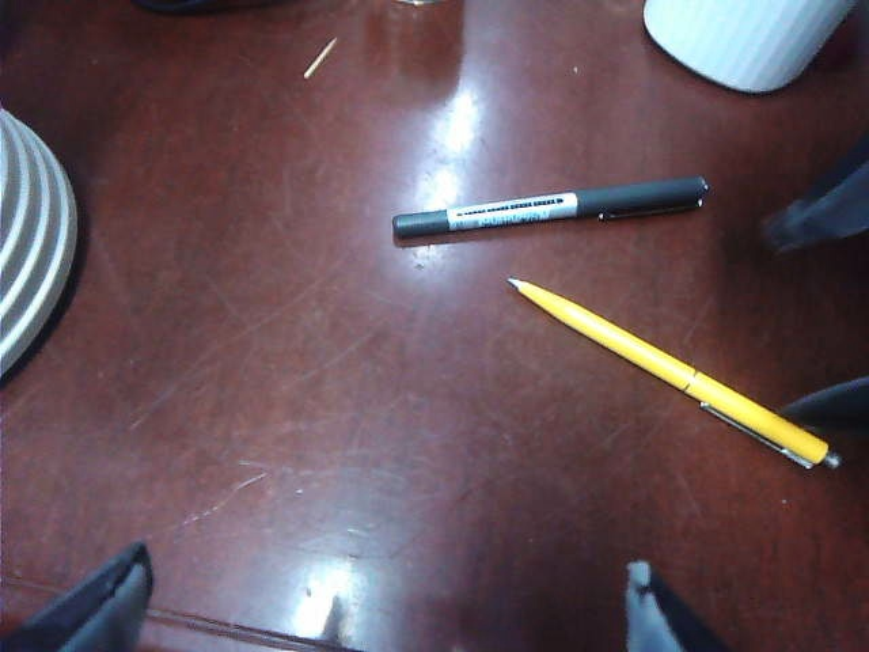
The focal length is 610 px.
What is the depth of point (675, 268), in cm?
26.0
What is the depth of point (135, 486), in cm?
21.9
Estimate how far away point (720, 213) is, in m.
0.272
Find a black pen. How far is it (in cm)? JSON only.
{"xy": [668, 196], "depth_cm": 26.3}
